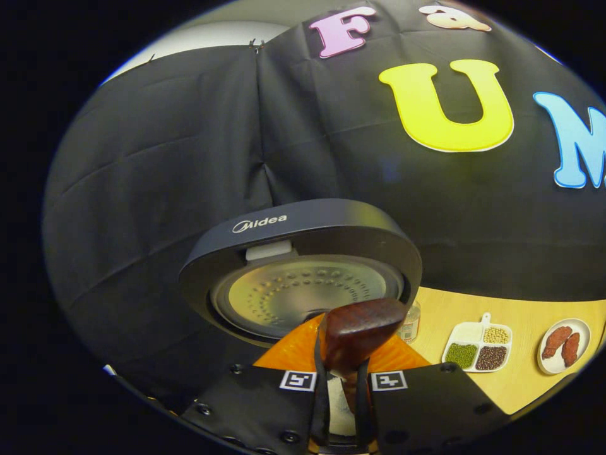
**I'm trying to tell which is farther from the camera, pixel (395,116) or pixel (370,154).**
Pixel (370,154).

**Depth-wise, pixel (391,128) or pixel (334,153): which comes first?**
Pixel (391,128).

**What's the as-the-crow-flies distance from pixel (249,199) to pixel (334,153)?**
Around 16.4 in.

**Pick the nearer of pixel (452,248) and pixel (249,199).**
Pixel (452,248).

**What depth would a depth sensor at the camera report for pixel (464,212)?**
Around 15.0 in.

